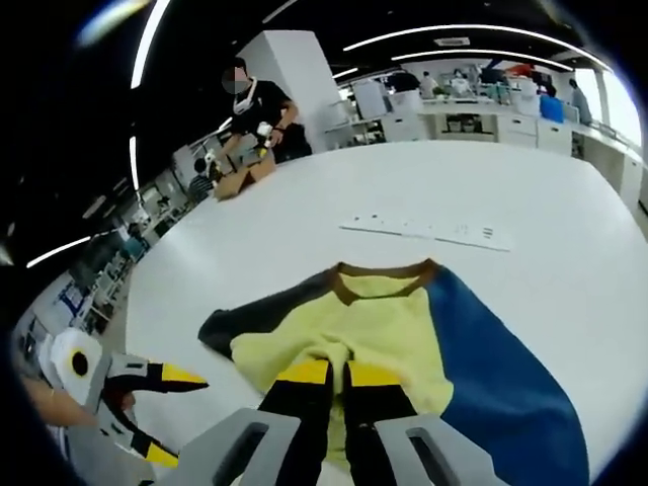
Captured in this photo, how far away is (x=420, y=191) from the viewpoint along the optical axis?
0.392 metres

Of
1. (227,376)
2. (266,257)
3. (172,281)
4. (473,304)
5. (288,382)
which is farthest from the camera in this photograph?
(172,281)

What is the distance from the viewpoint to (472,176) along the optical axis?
0.372m

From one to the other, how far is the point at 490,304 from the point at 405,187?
318 mm

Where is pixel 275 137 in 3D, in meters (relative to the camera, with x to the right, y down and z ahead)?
(-0.350, -0.744, 1.103)

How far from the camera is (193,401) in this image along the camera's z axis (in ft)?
0.672

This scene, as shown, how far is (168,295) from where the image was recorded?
18.46 inches

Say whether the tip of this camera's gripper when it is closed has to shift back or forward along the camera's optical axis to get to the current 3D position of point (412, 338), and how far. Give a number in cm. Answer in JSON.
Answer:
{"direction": "forward", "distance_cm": 4.8}

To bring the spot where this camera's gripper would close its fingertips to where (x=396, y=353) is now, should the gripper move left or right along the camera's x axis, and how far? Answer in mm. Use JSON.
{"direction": "right", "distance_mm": 40}

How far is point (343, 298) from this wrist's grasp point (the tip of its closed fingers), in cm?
12.1

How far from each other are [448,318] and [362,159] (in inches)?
25.39

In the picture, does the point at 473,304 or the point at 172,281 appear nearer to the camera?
the point at 473,304

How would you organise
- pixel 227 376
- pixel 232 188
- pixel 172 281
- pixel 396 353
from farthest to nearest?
pixel 232 188 > pixel 172 281 > pixel 227 376 > pixel 396 353

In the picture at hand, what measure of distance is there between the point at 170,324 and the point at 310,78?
3.247 m

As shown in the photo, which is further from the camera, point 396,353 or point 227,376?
point 227,376

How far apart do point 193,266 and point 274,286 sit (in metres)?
0.374

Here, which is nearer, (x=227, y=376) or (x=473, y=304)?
(x=473, y=304)

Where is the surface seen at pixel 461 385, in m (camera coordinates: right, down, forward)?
(0.108, 0.106, 0.137)

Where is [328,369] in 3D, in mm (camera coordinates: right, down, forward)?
(-3, 54, 98)

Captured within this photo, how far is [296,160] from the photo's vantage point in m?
1.092

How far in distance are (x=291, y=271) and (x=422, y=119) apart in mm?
2231

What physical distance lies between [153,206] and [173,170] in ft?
3.468

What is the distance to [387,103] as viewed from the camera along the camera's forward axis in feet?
5.845

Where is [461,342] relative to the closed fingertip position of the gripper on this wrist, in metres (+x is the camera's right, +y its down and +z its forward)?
(0.108, 0.022, 0.038)

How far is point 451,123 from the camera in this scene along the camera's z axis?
3077mm

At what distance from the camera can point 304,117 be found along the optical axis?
7.298 feet

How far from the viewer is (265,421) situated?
53 millimetres
